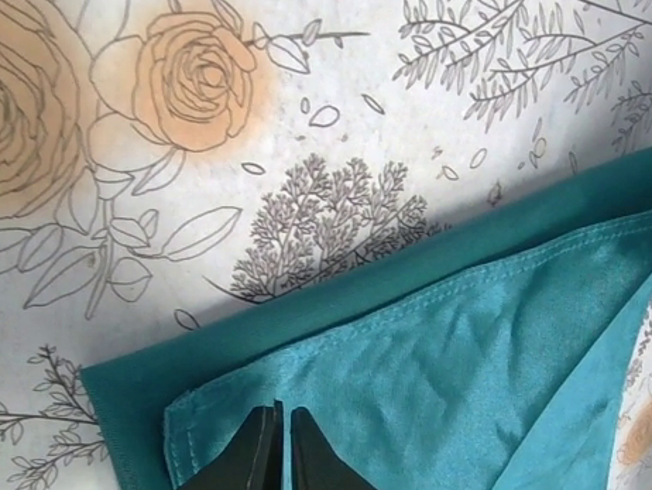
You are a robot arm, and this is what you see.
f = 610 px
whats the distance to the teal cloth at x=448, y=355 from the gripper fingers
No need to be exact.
That's about 3 inches.

